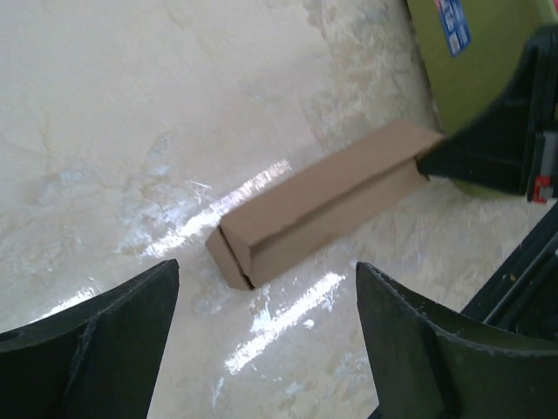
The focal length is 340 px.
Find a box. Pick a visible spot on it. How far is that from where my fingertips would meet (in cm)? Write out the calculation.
Where the fingertips would meet: at (265, 268), depth: about 14.8 cm
Box: at (270, 233), depth: about 20.3 cm
Forward = object depth - fingertip depth = 20.3 - 14.8 = 5.5 cm
Right of the fingertips: about 0.0 cm
Down from the fingertips: about -1.2 cm
Total distance = sqrt(forward^2 + right^2 + down^2) = sqrt(5.5^2 + 0.0^2 + (-1.2)^2) = 5.6 cm
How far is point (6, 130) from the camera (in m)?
0.29
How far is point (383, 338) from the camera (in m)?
0.11
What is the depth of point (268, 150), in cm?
35.2
